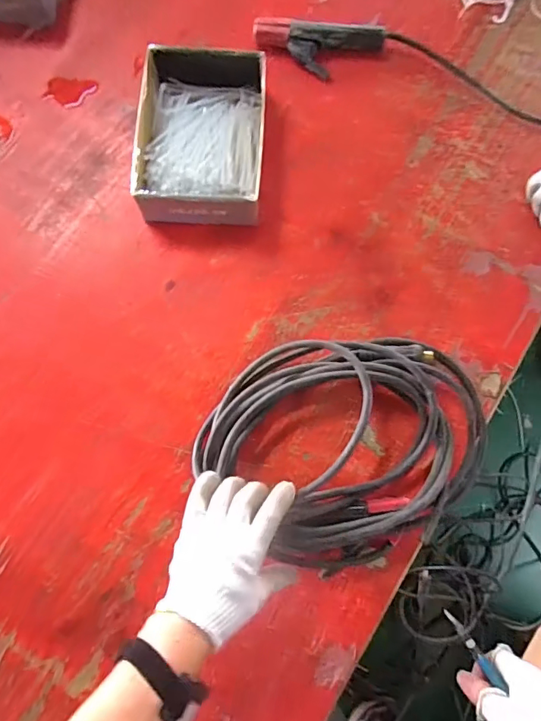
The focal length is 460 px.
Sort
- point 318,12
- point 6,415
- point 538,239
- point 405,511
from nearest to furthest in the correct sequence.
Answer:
point 405,511 → point 6,415 → point 538,239 → point 318,12

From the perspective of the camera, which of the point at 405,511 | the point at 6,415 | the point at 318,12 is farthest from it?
the point at 318,12

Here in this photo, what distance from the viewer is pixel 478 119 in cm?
72.1

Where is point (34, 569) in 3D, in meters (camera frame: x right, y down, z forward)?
(-0.300, 0.266, 0.583)

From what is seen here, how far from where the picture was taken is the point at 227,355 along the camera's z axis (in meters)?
0.644

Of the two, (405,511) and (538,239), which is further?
(538,239)

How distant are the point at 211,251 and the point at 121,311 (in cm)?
15.7

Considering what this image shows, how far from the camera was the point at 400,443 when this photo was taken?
617 millimetres

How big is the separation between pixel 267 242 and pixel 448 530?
1087 millimetres

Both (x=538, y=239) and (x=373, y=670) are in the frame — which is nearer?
(x=538, y=239)

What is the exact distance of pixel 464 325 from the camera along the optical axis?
657 millimetres

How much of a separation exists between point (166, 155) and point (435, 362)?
1.584 ft

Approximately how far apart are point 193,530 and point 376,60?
2.433 ft

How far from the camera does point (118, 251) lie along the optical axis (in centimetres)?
67.8

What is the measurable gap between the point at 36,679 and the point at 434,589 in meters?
1.043

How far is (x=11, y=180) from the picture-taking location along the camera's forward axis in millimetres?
699

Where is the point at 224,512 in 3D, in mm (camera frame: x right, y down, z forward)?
(-51, 167, 504)

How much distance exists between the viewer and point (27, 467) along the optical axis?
0.610 m

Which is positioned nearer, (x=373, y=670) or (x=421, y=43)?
(x=421, y=43)

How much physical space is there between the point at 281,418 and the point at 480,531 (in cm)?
103.0

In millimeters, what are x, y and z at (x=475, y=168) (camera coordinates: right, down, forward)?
(314, -294, 705)

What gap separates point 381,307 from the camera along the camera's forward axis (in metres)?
0.660

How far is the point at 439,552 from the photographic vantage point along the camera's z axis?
52.14 inches
